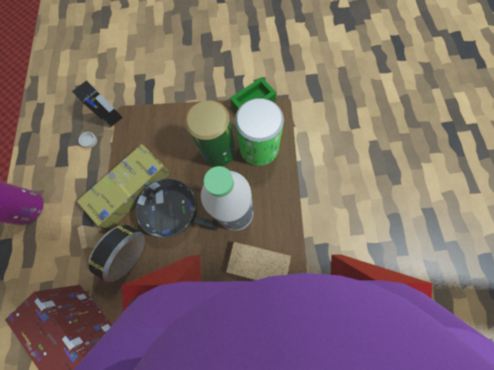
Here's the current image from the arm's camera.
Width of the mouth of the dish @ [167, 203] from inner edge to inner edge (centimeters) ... 10
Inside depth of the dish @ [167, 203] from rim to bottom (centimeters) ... 3
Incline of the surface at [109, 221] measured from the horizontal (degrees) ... 89
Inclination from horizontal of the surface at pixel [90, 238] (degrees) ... 90
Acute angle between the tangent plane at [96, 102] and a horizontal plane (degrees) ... 90
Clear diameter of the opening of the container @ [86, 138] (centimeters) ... 3
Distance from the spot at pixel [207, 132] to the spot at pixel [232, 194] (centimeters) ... 13
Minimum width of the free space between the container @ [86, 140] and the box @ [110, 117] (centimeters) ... 3
